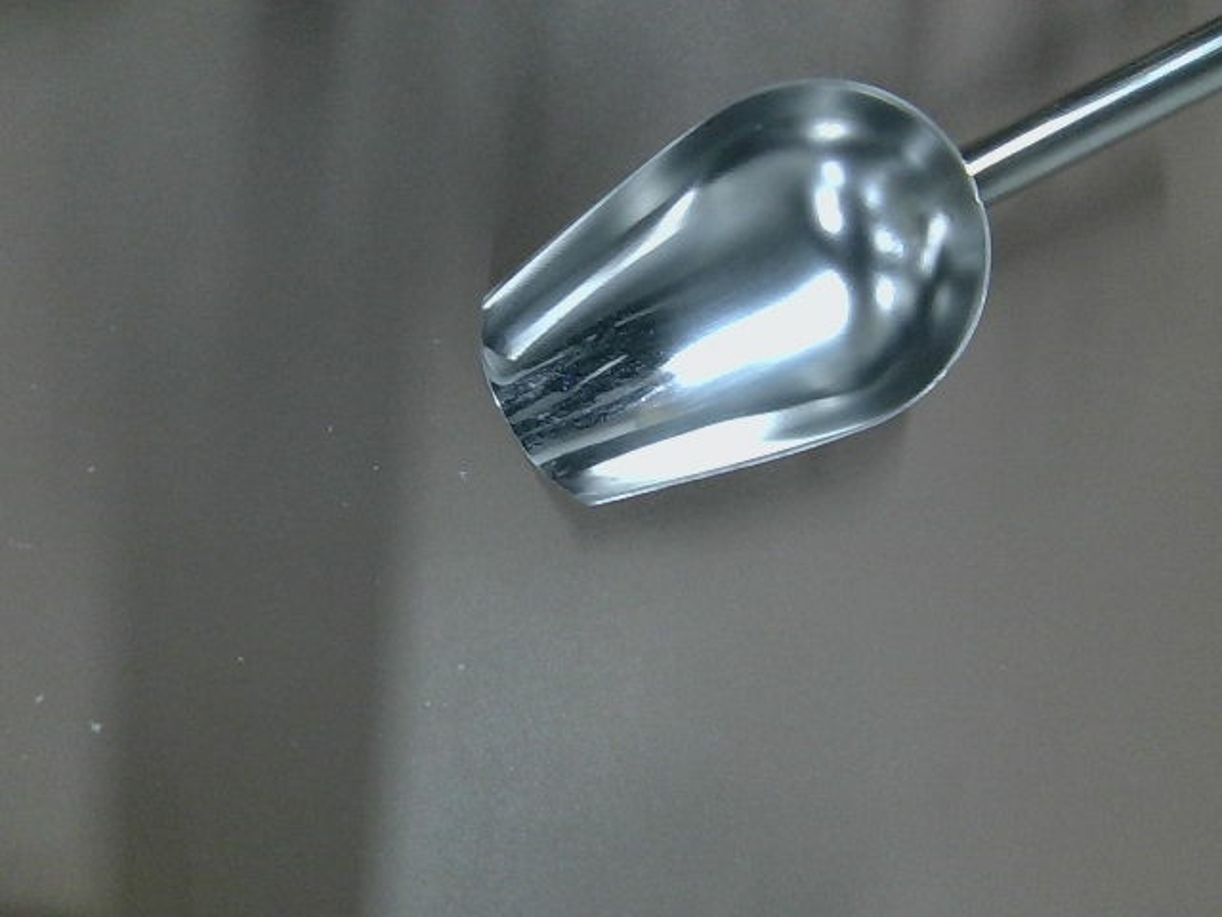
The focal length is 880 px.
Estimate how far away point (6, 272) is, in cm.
26.6
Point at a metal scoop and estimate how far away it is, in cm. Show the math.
Location: (778, 281)
Edges: (815, 81), (920, 397)
Apparent size = √((920 - 815)² + (397 - 81)²) = 333 px
Actual size ≈ 9.0 cm
Distance = focal length × actual size / apparent size = 880 × 9.0 / 333 = 23.8 cm
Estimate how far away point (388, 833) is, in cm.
28.9
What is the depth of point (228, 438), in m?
0.275
